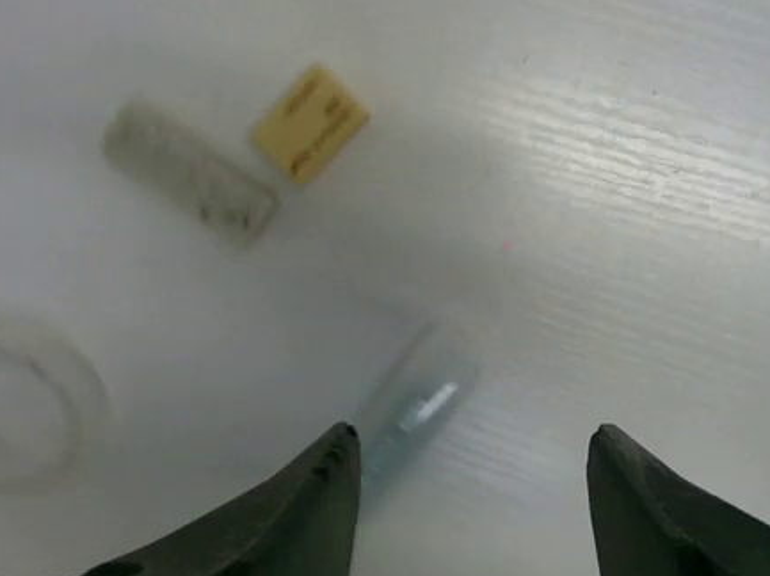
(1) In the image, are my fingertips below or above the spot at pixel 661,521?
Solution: Above
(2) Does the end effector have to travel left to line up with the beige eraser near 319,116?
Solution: Yes
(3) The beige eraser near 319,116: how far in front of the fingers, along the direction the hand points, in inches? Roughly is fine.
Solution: 4 inches
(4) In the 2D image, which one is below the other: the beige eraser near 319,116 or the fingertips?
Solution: The fingertips
